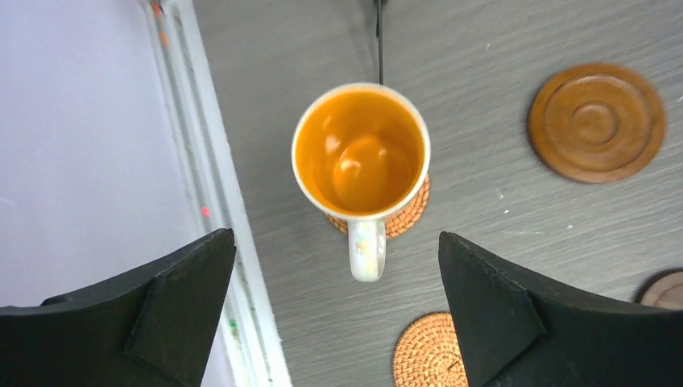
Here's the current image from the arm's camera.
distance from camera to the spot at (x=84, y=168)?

about 0.258 meters

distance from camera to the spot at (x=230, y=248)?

about 0.148 meters

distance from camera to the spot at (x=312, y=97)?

about 0.365 meters

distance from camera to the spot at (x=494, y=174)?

about 0.328 meters

